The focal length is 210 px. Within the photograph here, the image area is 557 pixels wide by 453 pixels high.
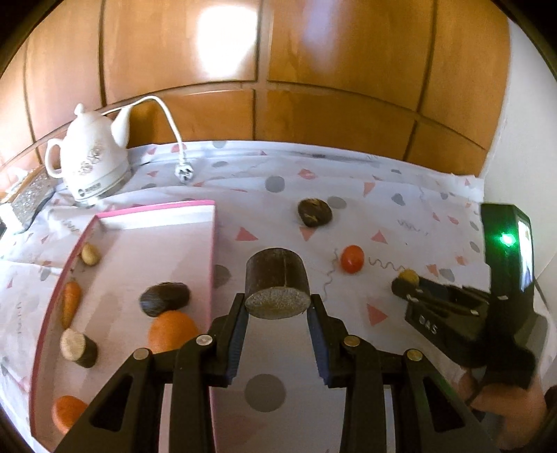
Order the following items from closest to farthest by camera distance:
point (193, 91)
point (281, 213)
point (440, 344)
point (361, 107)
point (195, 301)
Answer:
point (440, 344) → point (195, 301) → point (281, 213) → point (193, 91) → point (361, 107)

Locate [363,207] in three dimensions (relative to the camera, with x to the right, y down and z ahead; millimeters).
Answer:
(138, -55, 317)

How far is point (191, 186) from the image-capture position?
0.291 m

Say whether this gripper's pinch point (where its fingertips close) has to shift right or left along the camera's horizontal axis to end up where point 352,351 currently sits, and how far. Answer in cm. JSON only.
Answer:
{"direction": "right", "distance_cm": 2.9}

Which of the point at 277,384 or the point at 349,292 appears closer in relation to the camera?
the point at 277,384

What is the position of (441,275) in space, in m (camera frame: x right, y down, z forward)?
(0.229, 0.046, 0.229)

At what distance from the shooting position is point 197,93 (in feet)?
1.115

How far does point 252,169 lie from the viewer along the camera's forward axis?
1.211ft

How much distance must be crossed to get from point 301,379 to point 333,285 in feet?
0.331

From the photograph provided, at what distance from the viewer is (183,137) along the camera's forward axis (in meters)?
0.402

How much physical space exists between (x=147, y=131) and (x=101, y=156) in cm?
15.6

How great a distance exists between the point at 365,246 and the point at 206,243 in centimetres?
19.5

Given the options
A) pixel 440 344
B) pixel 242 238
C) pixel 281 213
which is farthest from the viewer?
pixel 281 213

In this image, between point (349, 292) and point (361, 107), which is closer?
point (349, 292)

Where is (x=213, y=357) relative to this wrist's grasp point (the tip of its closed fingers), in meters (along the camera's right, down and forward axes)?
(-0.024, 0.009, -0.059)

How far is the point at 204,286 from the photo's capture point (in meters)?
0.190

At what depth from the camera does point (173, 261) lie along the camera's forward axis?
208mm

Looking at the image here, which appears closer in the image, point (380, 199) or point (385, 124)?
point (380, 199)

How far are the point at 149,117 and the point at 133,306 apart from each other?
1.361 feet

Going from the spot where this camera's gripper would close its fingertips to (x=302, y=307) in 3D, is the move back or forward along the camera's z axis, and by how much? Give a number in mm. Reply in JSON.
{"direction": "back", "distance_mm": 24}

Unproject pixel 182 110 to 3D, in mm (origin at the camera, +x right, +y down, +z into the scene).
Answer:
(-198, -281, 360)

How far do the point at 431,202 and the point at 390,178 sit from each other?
0.345ft

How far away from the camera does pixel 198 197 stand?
27.7cm

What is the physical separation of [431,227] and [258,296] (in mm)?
354

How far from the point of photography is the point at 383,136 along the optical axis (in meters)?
0.419

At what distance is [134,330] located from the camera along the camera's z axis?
149mm

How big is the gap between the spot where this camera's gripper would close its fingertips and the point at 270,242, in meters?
0.120
